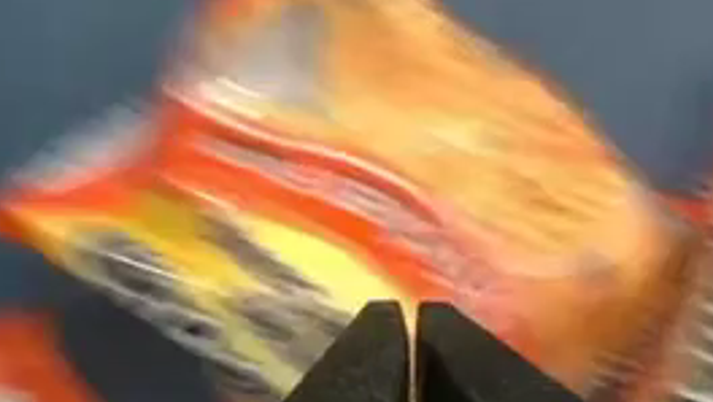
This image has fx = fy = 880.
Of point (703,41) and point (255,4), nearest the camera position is point (255,4).
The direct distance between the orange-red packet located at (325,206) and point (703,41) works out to 12.3 cm.
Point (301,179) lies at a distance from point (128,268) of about 4.0 cm.
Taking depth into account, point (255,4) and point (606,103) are 10.3 cm apart.
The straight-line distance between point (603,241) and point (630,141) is 5.3 cm.
